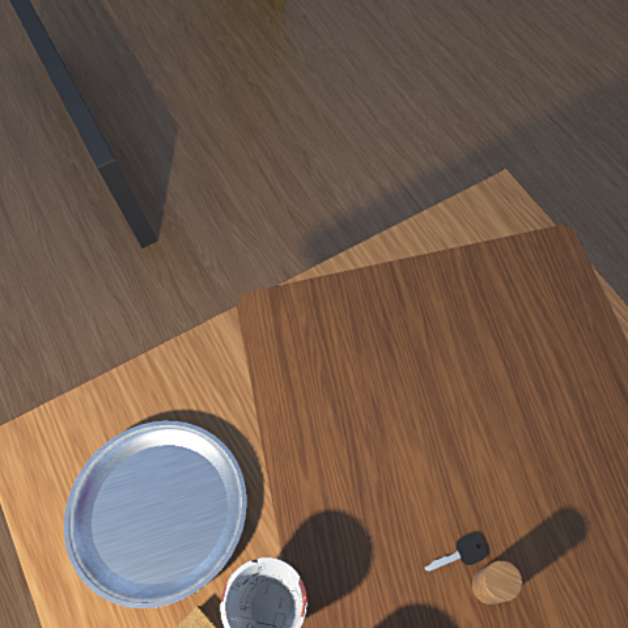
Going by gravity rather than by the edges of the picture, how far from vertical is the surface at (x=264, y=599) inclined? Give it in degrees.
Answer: 90
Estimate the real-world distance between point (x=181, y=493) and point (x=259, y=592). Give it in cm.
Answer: 11.6
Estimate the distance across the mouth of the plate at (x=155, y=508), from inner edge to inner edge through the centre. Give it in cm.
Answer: 15.7
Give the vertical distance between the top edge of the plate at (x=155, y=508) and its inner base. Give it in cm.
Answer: 1.3
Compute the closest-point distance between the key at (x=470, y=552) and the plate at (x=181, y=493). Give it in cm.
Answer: 16.6
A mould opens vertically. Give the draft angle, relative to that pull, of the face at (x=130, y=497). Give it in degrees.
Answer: 90
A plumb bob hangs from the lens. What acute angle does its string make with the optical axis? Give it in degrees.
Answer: 27
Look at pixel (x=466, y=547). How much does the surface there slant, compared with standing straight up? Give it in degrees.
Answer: 90
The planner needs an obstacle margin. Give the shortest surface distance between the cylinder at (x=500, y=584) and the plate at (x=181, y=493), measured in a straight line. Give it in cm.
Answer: 20.9
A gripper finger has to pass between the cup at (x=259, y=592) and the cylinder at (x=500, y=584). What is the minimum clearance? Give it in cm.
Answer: 14.2
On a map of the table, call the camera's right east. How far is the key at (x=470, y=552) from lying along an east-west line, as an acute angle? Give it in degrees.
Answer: 20
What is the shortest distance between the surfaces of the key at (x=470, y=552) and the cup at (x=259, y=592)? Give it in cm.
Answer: 11.3
